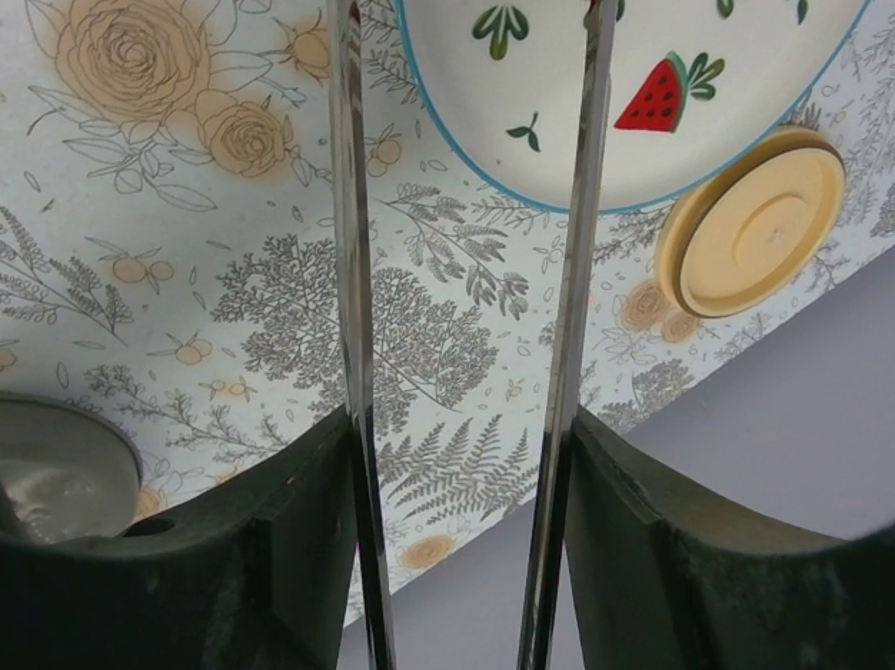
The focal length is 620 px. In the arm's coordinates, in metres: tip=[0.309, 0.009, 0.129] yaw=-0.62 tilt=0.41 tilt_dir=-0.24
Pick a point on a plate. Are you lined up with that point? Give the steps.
Plate: at (724, 49)
Spot straight below the gripper: (340, 180)
Offset right in the image ≈ 0.165 m
Offset up in the image ≈ 0.031 m
Image right, in the arm's axes = (cos(yaw), sin(yaw)) = (cos(-0.62), sin(-0.62)) = (0.814, -0.581)
Image up, in the arm's axes = (-sin(yaw), cos(yaw)) = (0.581, 0.814)
Move = offset right · image right + offset up · image up = 0.165 · (0.814, -0.581) + 0.031 · (0.581, 0.814) = (0.152, -0.071) m
New position = tip + move = (0.309, 0.009) + (0.152, -0.071) = (0.461, -0.062) m
Length of the move = √(0.152² + (-0.071)²) = 0.168 m
Lined up (within 0.02 m)? 0.168 ≥ 0.02, so no
